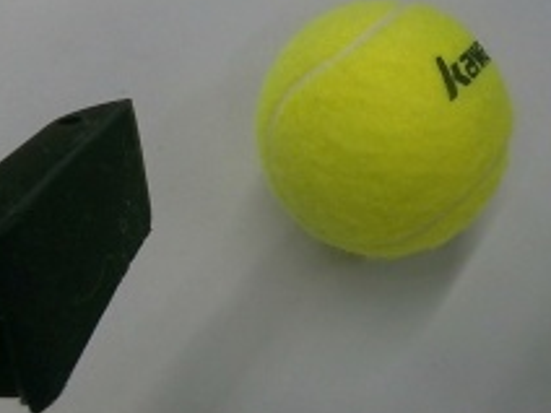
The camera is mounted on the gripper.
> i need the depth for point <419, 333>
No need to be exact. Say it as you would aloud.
sixteen centimetres
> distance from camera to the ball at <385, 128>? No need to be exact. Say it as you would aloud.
twelve centimetres
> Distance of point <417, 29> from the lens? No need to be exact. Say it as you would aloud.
twelve centimetres
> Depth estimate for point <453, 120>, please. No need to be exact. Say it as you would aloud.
twelve centimetres
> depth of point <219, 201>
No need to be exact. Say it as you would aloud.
seventeen centimetres
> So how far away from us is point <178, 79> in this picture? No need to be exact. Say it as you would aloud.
nineteen centimetres
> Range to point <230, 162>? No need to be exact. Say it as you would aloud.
eighteen centimetres
